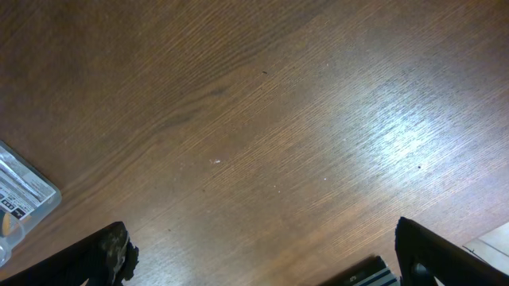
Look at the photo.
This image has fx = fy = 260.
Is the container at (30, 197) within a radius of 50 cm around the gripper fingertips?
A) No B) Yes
B)
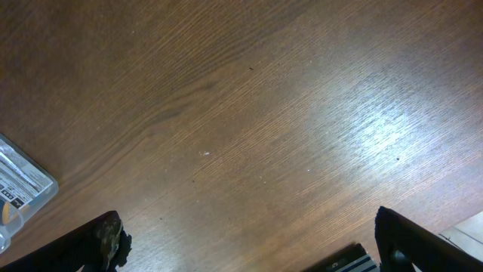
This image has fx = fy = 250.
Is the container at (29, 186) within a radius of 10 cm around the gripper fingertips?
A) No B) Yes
A)
